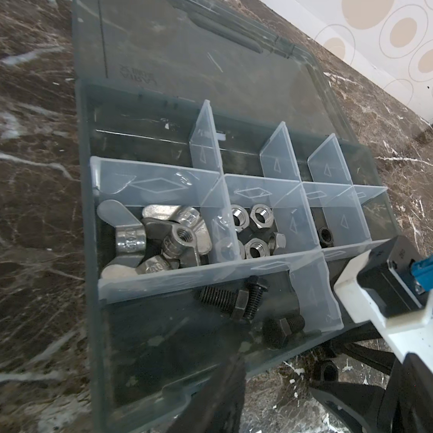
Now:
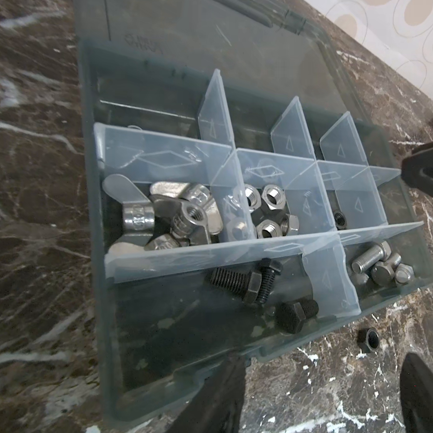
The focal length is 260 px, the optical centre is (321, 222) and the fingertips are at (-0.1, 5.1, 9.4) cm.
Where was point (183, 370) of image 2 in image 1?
[171, 386]
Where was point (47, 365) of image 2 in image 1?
[40, 384]
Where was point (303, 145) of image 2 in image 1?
[289, 167]
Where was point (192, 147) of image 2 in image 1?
[183, 172]
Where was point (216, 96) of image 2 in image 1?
[206, 125]
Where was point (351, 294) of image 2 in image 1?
[335, 309]
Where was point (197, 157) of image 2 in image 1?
[187, 181]
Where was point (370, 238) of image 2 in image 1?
[356, 253]
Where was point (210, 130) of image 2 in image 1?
[200, 155]
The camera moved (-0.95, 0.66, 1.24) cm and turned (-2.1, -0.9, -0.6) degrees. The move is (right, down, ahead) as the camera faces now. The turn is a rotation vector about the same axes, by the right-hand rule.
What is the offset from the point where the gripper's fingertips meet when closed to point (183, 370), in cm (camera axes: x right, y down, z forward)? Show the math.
In image 1: (171, 386)
Lens distortion: small
Without the rotation = (171, 386) rotated by (2.1, 0.9, 0.6) degrees = (178, 370)
Disparity in x = 178 - 183 = -5 px, too small to triangulate
Estimated depth ≈ 16.3 cm
Right of the camera ≈ -8.7 cm
Down from the camera ≈ 8.7 cm
From the fingertips = (right, down, depth) - fingertips = (-8.7, 8.7, 16.3) - (-0.1, 5.1, 9.4) = (-8.6, 3.6, 6.9) cm
If I closed now, would that point be between the fingertips? no
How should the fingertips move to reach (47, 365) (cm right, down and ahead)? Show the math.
In image 1: (40, 384)
Lens distortion: small
Without the rotation = (40, 384) rotated by (2.1, 0.9, 0.6) degrees = (53, 366)
Disparity in x = 53 - 47 = 6 px, too small to triangulate
Estimated depth ≈ 13.2 cm
Right of the camera ≈ -14.0 cm
Down from the camera ≈ 6.8 cm
From the fingertips = (right, down, depth) - fingertips = (-14.0, 6.8, 13.2) - (-0.1, 5.1, 9.4) = (-13.9, 1.7, 3.8) cm
If I closed now, would that point be between the fingertips? no
